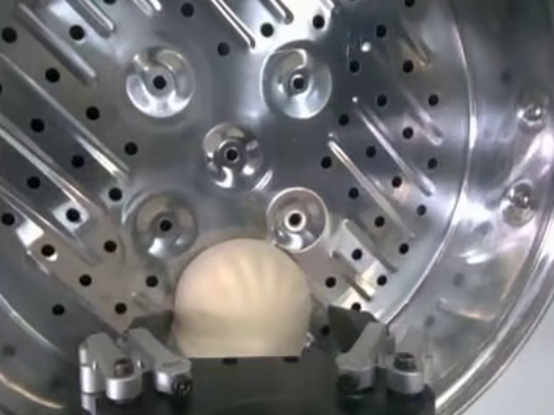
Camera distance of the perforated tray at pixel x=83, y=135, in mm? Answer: About 208 mm
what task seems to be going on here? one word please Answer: grasping
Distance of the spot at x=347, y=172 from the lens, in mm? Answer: About 250 mm
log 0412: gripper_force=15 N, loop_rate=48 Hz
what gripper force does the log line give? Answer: the log gives a gripper force of 15 N.
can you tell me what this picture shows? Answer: a pale, rounded bun-like item sits between gripper jaws over a shiny round metal tray full of small holes.
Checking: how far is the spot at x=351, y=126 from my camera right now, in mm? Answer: About 245 mm
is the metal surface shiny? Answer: yes, it's quite shiny
